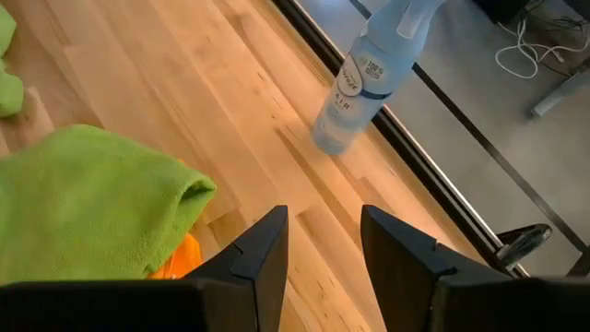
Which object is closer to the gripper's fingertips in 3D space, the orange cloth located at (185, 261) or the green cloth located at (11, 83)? orange cloth
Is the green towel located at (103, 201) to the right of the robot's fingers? No
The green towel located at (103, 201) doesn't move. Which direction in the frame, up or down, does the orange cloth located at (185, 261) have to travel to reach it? up
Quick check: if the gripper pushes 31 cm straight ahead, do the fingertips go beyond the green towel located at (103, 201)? Yes
